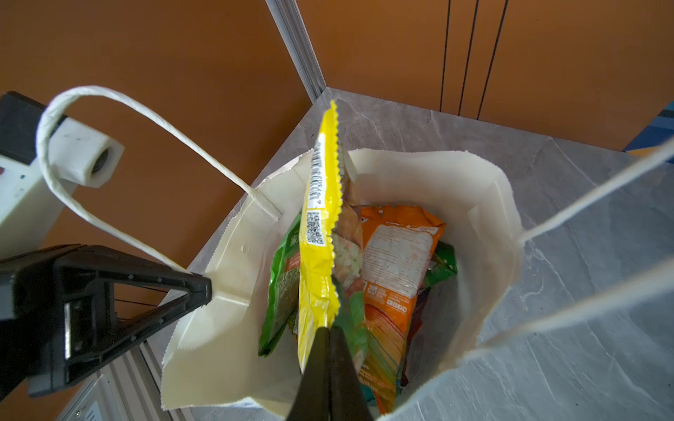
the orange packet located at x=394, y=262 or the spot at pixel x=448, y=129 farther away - The spot at pixel x=448, y=129
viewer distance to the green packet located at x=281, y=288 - 8 inches
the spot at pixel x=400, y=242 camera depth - 9 inches
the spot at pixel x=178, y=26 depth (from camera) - 16 inches
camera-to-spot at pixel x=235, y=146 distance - 22 inches
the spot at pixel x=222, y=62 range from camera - 19 inches
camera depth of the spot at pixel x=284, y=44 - 22 inches
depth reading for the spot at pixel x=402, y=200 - 10 inches
